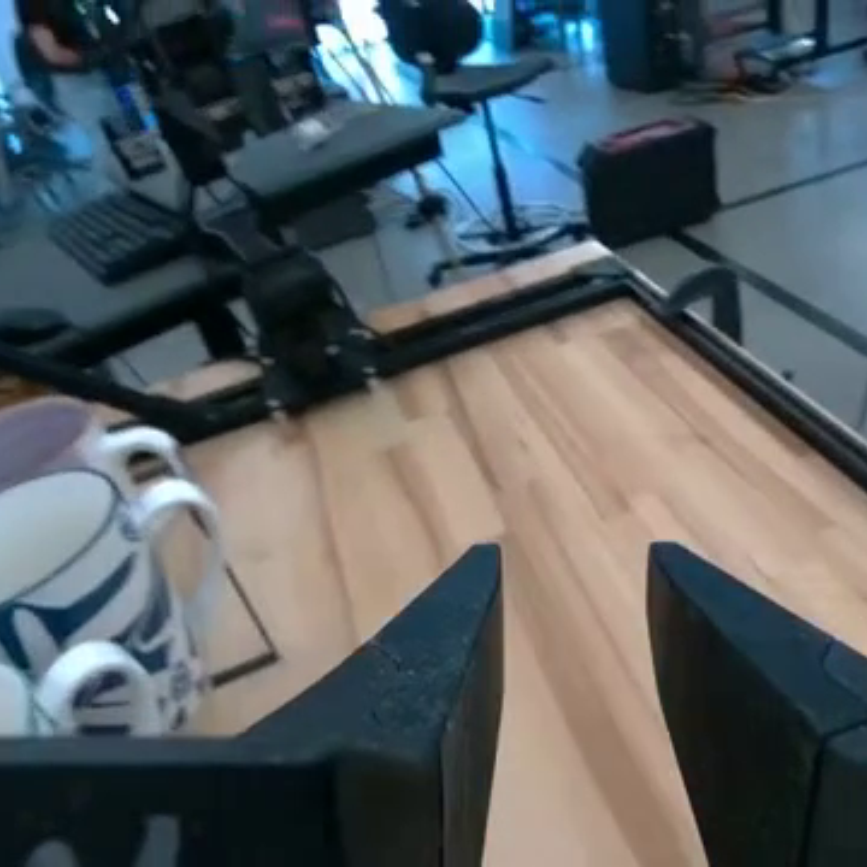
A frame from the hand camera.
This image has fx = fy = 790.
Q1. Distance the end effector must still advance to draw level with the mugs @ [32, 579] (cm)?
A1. 14.4 cm.

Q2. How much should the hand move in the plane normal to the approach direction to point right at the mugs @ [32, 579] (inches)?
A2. 7.1 in to the left and 3.4 in down.

